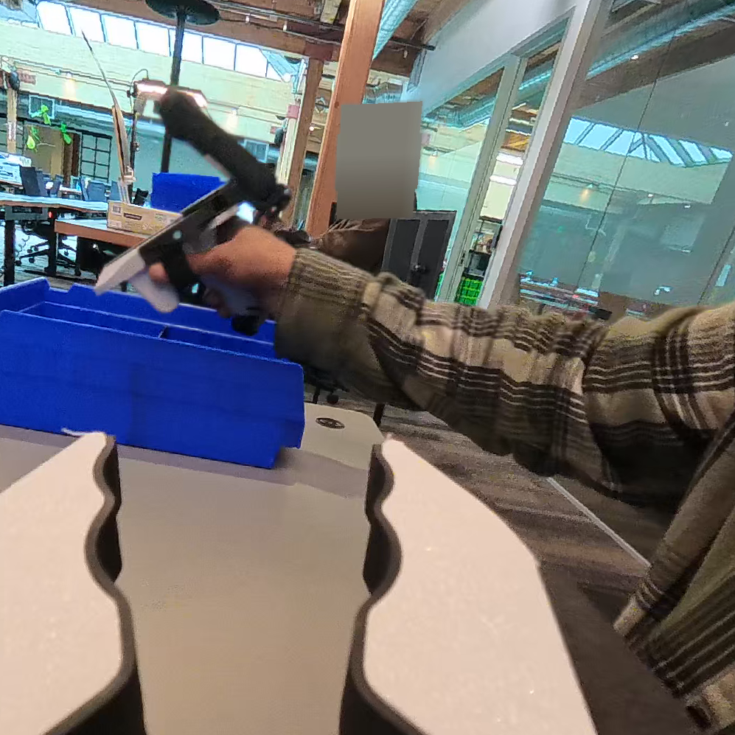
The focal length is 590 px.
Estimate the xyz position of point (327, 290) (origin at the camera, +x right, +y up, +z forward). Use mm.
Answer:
(-38, 58, 516)

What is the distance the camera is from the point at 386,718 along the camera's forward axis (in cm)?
6.4

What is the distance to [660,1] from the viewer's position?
3965 mm

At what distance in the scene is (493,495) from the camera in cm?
286.3

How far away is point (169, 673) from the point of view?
0.808 ft

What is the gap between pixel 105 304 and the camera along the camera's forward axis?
2.134ft

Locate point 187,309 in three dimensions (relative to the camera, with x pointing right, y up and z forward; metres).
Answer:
(-0.204, 0.060, 0.660)

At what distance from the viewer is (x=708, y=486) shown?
0.434 meters

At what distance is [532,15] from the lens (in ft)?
15.642

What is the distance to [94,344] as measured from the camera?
1.509ft

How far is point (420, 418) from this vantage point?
3867 millimetres
